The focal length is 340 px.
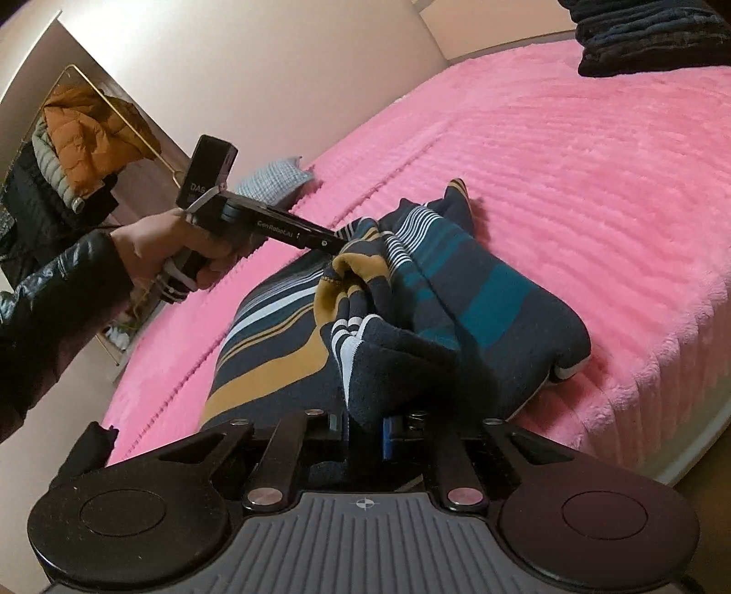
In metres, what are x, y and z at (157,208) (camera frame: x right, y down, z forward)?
(-1.527, -0.814, 2.140)

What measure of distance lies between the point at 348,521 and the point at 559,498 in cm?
4.2

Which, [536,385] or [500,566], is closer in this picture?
[500,566]

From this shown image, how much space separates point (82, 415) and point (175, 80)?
2.091m

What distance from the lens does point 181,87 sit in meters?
1.067

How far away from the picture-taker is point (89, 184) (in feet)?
3.879

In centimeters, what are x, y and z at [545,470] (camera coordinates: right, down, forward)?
(4.0, 3.4, 6.3)

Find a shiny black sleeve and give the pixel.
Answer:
(50, 292)

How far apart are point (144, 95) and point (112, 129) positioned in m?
0.356

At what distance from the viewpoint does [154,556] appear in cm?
3.9

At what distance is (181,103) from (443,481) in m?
1.637

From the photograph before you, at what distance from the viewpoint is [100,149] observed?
3.807ft

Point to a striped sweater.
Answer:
(462, 301)

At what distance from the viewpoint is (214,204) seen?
0.304 m

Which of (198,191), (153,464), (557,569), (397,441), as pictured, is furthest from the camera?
(198,191)

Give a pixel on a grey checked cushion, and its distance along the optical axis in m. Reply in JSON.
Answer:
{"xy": [273, 182], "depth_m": 0.865}

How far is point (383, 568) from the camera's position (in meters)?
0.044

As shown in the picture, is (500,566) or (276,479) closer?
(500,566)

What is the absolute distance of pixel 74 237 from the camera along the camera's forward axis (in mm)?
1385

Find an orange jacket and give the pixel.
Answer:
[87, 133]

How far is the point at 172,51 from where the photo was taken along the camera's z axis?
0.930 meters
